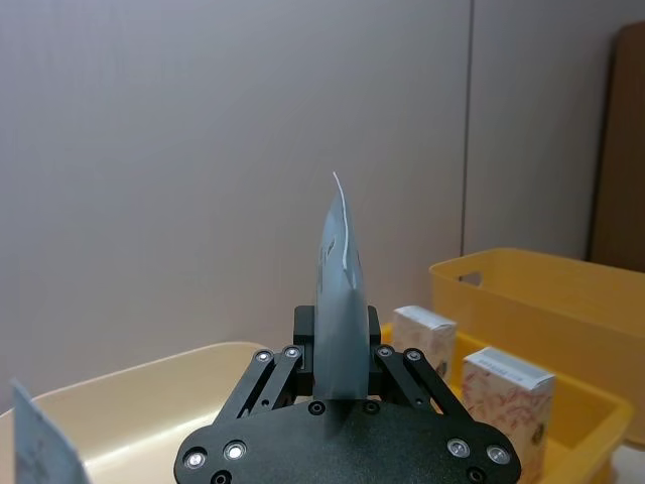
The depth of point (415, 467) is 11cm.
From point (348, 44) to point (578, 399) it is 44cm.
The camera's distance to point (588, 169) is greater than its distance to point (578, 399) by 48cm.
